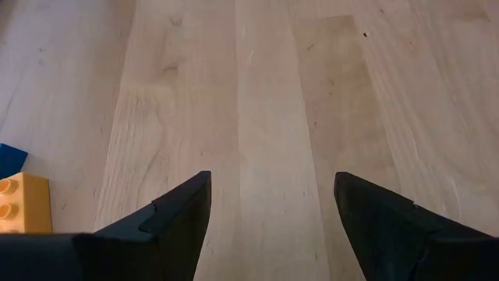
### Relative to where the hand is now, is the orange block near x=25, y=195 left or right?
left

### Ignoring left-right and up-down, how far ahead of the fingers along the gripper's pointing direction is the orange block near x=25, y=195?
3.4 centimeters

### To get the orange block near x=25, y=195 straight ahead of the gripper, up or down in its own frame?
down

